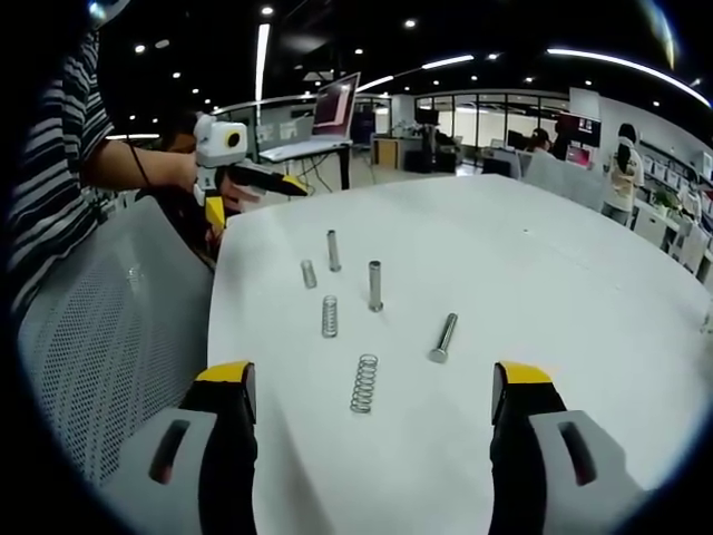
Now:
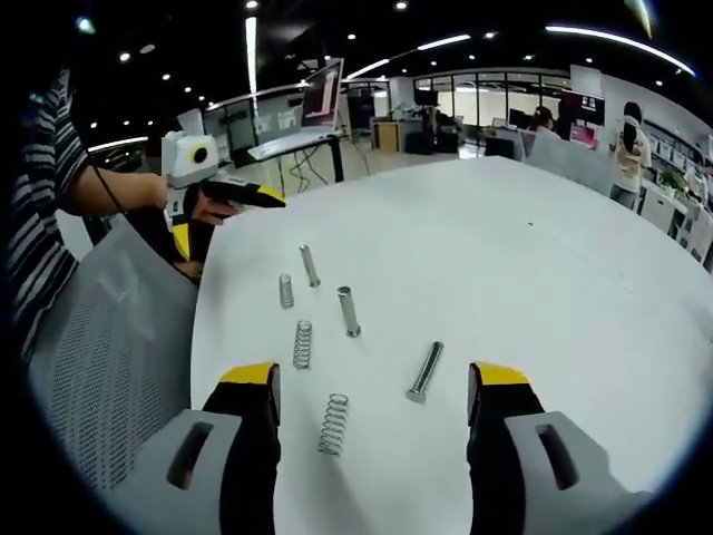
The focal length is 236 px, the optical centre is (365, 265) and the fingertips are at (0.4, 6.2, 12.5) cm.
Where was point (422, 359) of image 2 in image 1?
[440, 328]
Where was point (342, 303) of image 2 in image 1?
[371, 277]
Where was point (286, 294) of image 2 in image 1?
[310, 277]
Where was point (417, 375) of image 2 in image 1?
[437, 338]
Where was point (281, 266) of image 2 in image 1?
[301, 254]
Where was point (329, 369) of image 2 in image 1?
[355, 337]
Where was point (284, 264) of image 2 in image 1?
[303, 253]
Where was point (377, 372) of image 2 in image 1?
[400, 338]
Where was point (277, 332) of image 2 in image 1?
[302, 308]
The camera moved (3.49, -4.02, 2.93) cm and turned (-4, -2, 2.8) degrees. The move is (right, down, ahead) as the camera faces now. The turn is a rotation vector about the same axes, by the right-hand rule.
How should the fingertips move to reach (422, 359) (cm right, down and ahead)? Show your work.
In image 1: (440, 328)
Lens distortion: small
Without the rotation = (440, 328) rotated by (4, 2, -2.8) degrees = (451, 307)
Shift in y = 307 - 359 = -52 px
Pixels from centre = 307 - 265 = 42 px
Depth = (focal length * move down - pixels from centre * move ahead) / shift = (236 * (-4.02) - 42 * 2.93) / (-52) = (-948.72 - 123.06) / (-52) = -1071.78 / (-52) = 20.6 cm
Right of the camera: about 5.4 cm
Down from the camera: about 8.9 cm
Offset = (right, down, depth) - fingertips = (5.4, 8.9, 20.6) - (0.4, 6.2, 12.5) = (5.0, 2.7, 8.1) cm
If I closed now, would that point be between the fingertips? no
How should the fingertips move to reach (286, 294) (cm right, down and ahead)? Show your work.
In image 1: (310, 277)
Lens distortion: small
Without the rotation = (310, 277) rotated by (4, 2, -2.8) degrees = (319, 263)
Shift in x = 319 - 286 = 33 px
Pixels from centre = 319 - 365 = -46 px
Depth = (focal length * move right - pixels from centre * move ahead) / shift = (236 * 3.49 - (-46) * 2.93) / 33 = (823.64 - (-134.78)) / 33 = 958.42 / 33 = 29.0 cm
Right of the camera: about -10.2 cm
Down from the camera: about 3.8 cm
Offset = (right, down, depth) - fingertips = (-10.2, 3.8, 29.0) - (0.4, 6.2, 12.5) = (-10.6, -2.4, 16.5) cm
If I closed now, would that point be between the fingertips? no
